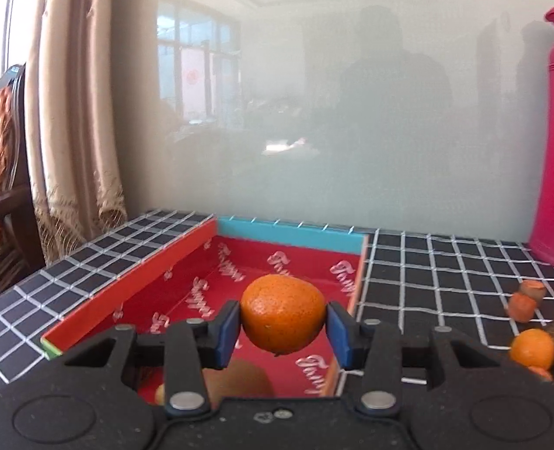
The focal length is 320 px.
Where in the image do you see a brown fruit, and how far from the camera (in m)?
(248, 380), 0.160 m

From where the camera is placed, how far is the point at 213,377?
15.5 centimetres

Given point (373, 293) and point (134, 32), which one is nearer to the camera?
point (373, 293)

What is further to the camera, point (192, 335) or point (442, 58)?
point (442, 58)

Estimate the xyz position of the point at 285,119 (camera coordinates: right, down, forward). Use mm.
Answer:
(13, -171, 508)

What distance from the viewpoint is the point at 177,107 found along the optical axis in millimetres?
567

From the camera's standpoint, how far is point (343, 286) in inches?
12.59

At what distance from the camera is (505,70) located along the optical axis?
359 mm

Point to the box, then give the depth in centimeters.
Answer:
(126, 284), 22.9 centimeters

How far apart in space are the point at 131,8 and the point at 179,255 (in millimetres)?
587

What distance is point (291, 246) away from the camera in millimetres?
332

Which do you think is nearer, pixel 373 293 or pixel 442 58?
pixel 373 293

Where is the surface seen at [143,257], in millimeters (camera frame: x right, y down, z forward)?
(-174, 41, 396)

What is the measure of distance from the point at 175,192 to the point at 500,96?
608 mm

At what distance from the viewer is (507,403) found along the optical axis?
4.6cm

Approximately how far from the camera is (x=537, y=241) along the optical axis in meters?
0.36

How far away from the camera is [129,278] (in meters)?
0.23

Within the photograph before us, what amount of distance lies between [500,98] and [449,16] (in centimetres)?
14.7

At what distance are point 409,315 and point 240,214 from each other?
38.3 centimetres
